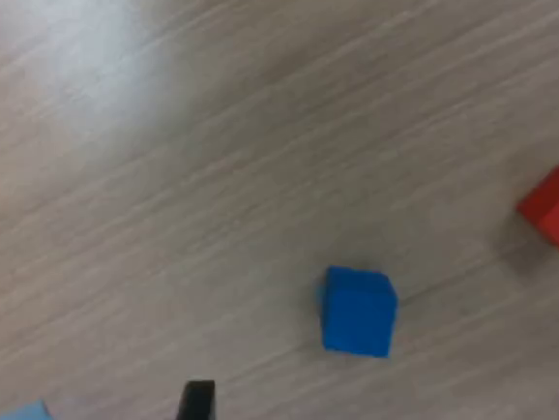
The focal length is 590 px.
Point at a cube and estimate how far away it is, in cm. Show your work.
Position in the image: (359, 303)
Edges: (322, 307), (394, 317)
Size in the image = √((394 - 322)² + (317 - 307)²) = 73 px
Actual size ≈ 2.7 cm
Depth = focal length · actual size / size in the image = 590 · 2.7 / 73 = 21.8 cm
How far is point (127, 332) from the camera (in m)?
0.260
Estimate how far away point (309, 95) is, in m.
0.238
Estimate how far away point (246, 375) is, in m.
0.261
